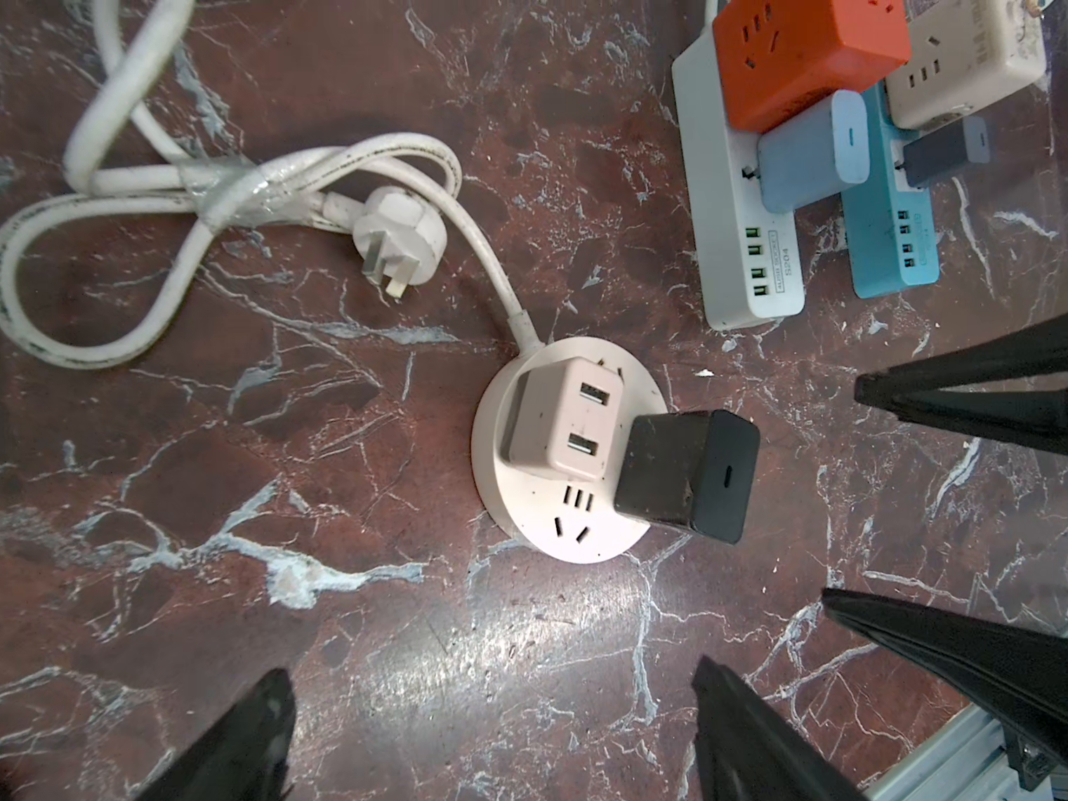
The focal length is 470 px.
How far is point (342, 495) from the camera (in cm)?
20.7
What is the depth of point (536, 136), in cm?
25.1
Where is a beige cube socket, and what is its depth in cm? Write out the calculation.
Position in the image: (565, 434)
Edges: (557, 478), (582, 358)
Apparent span = sqrt((582 - 557)^2 + (478 - 358)^2) = 123 px
Physical span: about 4.2 cm
Depth = focal length * physical span / apparent span = 470 * 4.2 / 123 = 16.0 cm
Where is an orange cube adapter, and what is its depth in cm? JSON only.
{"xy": [800, 50], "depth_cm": 22.5}
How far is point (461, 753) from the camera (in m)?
0.223
